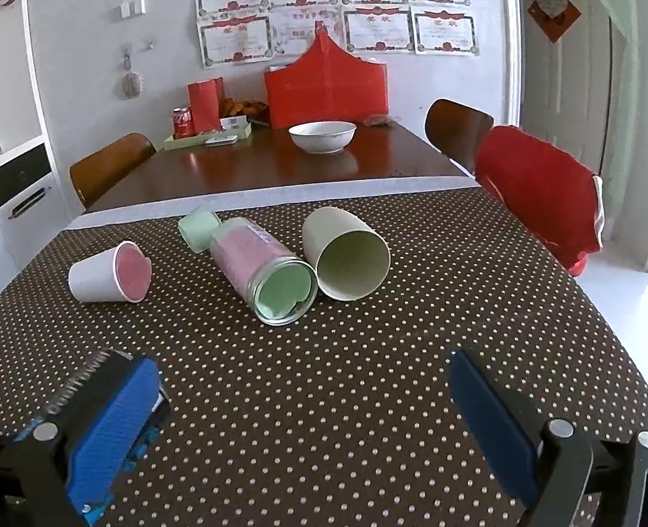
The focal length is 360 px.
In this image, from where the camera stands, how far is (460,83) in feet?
4.244

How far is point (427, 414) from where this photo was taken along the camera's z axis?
25.3cm

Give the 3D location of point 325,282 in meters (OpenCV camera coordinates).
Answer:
(0.002, 0.020, 0.383)

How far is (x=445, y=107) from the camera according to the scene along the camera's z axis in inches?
43.35

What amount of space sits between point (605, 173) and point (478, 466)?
230.0 cm

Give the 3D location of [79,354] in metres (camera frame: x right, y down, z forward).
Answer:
(-0.263, 0.101, 0.316)

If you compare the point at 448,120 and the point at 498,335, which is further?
the point at 448,120

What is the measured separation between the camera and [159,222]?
579 millimetres

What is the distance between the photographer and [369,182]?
25.58 inches

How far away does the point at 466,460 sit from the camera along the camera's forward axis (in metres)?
0.214

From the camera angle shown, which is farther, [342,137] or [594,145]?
[594,145]

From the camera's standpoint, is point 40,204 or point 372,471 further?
point 40,204

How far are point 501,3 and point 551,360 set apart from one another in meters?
1.535

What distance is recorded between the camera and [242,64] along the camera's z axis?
121.1 centimetres

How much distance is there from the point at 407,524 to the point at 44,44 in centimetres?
190.9

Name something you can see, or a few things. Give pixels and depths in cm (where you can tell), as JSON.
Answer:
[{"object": "small green cup", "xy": [197, 230], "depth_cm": 45.5}, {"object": "wooden dining table", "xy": [278, 166], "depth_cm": 79.2}, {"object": "red-covered chair", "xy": [537, 191], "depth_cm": 60.9}, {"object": "beige cup", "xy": [348, 256], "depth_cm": 39.0}, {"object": "white bowl", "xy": [321, 135]}]

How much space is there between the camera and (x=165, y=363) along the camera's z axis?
0.310 meters

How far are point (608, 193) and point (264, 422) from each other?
2.383 m
